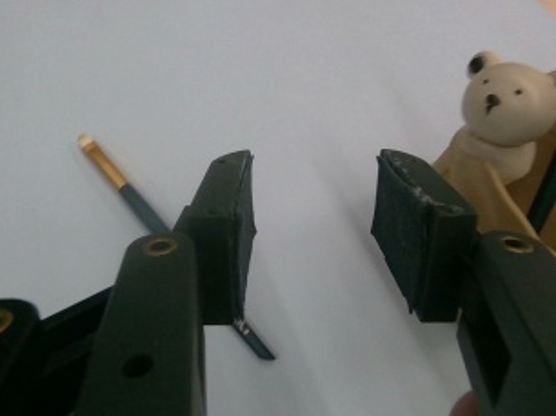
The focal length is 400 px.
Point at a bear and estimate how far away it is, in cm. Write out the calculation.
Location: (515, 97)
Endpoints: (471, 82), (546, 131)
Apparent span = sqrt((546 - 471)^2 + (131 - 82)^2) = 90 px
True span: about 2.7 cm
Distance from the camera = focal length * true span / apparent span = 400 * 2.7 / 90 = 12.0 cm
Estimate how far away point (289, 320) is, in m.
0.177
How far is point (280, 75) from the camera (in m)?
0.252
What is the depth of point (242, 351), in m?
0.170
